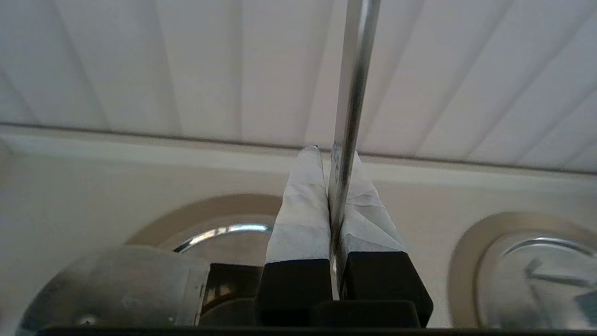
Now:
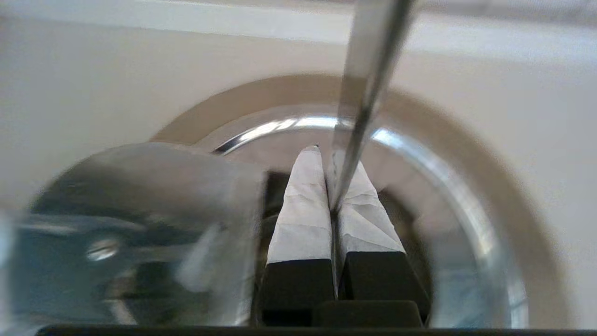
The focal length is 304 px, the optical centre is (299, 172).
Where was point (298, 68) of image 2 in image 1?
[238, 189]
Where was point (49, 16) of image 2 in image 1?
[50, 151]
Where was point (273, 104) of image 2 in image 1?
[218, 215]
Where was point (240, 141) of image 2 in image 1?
[191, 243]
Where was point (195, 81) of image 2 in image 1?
[161, 199]
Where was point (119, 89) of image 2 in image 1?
[100, 205]
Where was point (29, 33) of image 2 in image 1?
[31, 163]
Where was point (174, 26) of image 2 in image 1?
[148, 159]
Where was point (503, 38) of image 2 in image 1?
[376, 168]
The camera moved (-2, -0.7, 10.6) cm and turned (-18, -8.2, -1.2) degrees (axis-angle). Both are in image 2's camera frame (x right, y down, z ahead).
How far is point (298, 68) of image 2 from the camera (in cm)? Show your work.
Same point in image 1: (238, 189)
Lens distortion: small
With the camera's turn undone = (238, 189) rotated by (18, 8.2, 1.2) degrees = (282, 91)
Shift in y = 91 - 68 = 23 px
Pixels from centre = 91 - 172 = -81 px
Depth = (focal length * move down - pixels from centre * move ahead) / shift = (304 * (-0.7) - (-81) * 10.6) / 23 = (-212.8 - (-858.6)) / 23 = 645.8 / 23 = 28.1 cm
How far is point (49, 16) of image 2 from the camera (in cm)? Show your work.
Same point in image 1: (50, 151)
Lens distortion: small
With the camera's turn undone = (50, 151) rotated by (18, 8.2, 1.2) degrees = (102, 52)
Shift in x = 102 - 49 = 53 px
Pixels from centre = 102 - 299 = -197 px
Depth = (focal length * move right - pixels from centre * move ahead) / shift = (304 * (-2) - (-197) * 10.6) / 53 = (-608 - (-2088.2)) / 53 = 1480.2 / 53 = 27.9 cm
